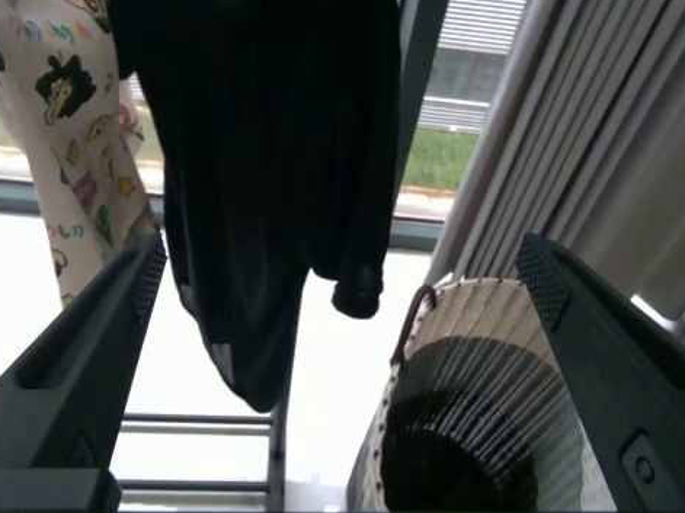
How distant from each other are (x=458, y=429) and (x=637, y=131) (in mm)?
744

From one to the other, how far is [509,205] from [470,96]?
31.2 cm

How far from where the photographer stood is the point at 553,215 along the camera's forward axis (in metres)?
1.195

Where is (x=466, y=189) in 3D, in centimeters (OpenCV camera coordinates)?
(29.7, -16.3, 118.0)

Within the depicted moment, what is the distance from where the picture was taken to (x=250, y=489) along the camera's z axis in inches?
35.44

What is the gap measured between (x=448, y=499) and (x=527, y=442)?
189 millimetres

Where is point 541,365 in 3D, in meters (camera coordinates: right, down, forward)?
(0.361, 0.200, 0.892)

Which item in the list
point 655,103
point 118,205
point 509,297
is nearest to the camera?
point 118,205

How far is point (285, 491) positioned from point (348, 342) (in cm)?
40.6

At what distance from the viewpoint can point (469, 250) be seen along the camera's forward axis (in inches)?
50.10

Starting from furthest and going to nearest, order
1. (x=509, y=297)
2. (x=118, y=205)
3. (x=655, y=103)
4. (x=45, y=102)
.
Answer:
(x=655, y=103) > (x=509, y=297) > (x=118, y=205) > (x=45, y=102)

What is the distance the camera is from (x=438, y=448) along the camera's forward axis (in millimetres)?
1002

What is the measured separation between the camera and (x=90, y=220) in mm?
466

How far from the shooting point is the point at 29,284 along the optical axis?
1.149 m

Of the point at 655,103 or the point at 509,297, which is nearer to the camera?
the point at 509,297

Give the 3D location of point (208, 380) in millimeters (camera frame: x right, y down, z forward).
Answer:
(-311, 286, 1062)

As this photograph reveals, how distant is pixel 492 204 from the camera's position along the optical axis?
1.167 meters

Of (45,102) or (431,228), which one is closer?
(45,102)

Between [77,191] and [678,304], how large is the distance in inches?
62.14

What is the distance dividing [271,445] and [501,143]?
32.42 inches

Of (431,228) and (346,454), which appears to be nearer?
(346,454)

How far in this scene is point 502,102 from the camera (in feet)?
3.326

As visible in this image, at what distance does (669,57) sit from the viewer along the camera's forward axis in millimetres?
947
